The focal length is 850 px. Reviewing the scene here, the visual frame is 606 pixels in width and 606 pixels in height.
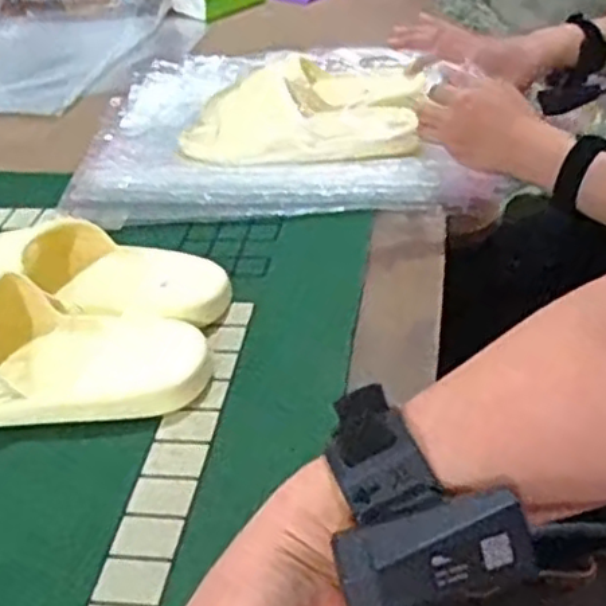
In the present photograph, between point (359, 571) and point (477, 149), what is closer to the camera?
point (359, 571)

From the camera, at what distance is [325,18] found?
4.420 feet

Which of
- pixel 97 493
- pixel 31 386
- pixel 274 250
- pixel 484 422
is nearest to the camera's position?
pixel 484 422

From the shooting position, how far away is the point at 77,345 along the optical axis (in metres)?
0.623

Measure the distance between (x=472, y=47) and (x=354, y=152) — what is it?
0.162 meters

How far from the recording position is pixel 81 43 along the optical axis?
4.015ft

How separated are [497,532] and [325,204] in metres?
0.514

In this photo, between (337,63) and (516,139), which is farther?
(337,63)

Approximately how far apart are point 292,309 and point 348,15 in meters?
0.810

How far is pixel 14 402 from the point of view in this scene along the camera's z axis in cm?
57.2

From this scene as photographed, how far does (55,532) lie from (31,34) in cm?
98.1

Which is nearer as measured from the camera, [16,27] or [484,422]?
[484,422]

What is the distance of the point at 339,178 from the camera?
79.0 centimetres

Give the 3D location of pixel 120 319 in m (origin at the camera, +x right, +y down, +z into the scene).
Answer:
(-0.139, 0.012, 0.640)

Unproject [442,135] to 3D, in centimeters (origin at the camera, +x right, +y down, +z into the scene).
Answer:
(12.8, -15.4, 77.5)

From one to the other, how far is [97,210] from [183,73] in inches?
12.40

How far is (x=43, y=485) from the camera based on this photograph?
21.42 inches

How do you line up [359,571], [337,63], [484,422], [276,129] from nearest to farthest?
[359,571]
[484,422]
[276,129]
[337,63]

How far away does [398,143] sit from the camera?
33.85 inches

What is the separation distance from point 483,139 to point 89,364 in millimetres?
400

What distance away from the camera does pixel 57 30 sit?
4.235 feet

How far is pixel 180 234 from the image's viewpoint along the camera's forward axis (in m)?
0.782

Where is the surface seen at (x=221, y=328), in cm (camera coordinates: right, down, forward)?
(-6.4, 2.0, 65.7)
